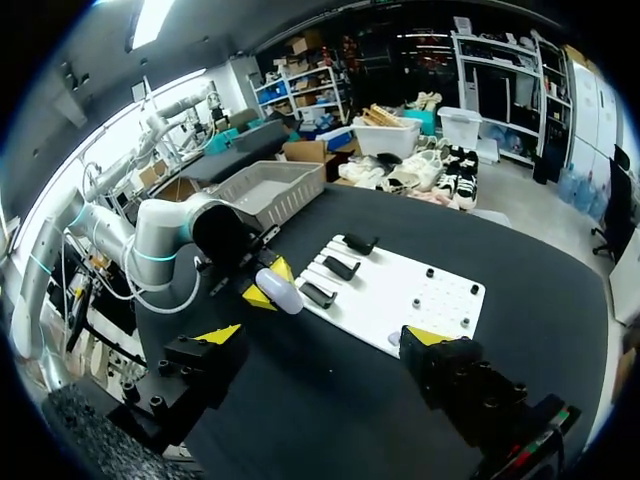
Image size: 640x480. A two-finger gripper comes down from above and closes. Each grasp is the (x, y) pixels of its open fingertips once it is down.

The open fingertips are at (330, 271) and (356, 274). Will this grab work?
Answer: No

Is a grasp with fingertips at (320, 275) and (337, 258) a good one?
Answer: Yes

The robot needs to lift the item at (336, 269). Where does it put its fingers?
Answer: [[335, 282], [349, 263]]

